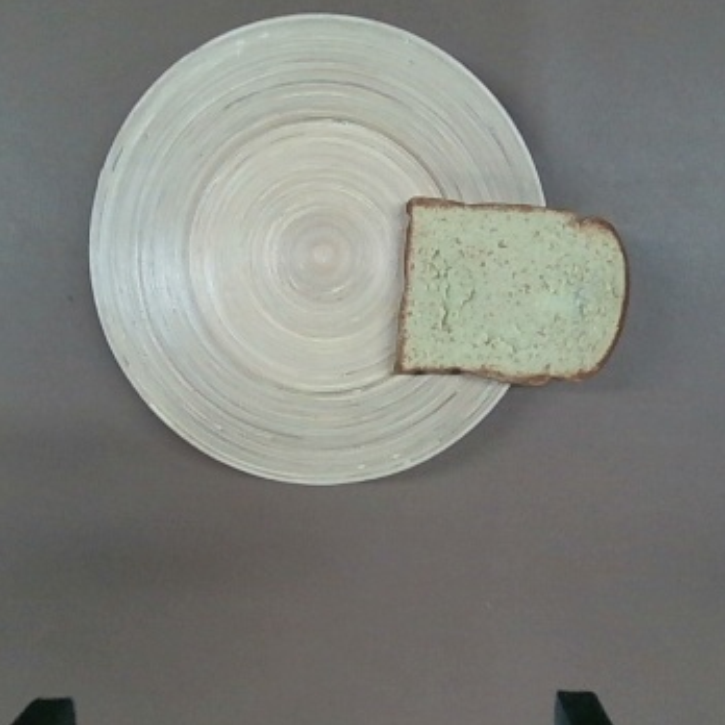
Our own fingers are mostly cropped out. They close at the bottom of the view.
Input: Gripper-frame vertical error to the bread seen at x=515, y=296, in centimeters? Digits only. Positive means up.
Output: 9.9
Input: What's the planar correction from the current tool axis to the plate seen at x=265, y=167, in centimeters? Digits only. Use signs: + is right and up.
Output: (-6.1, 18.7)
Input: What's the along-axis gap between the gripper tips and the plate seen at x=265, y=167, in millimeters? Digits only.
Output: 394
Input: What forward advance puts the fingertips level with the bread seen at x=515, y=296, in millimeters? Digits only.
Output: 352
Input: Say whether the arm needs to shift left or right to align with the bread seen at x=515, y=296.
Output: right
